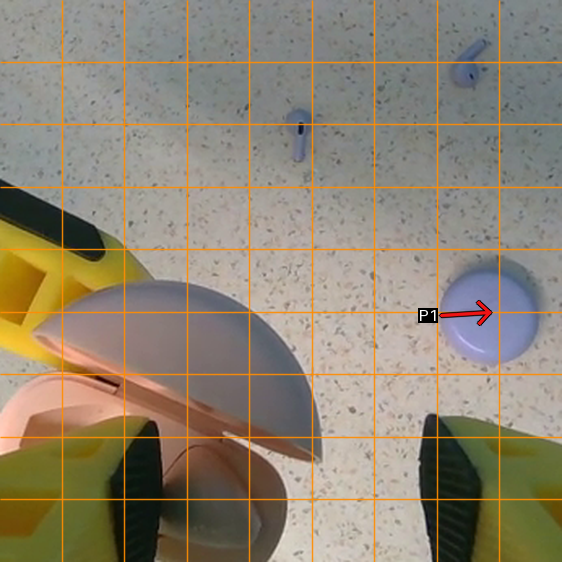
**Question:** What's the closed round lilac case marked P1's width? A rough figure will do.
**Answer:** 5cm

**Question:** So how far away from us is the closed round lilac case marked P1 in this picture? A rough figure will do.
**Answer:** 32cm

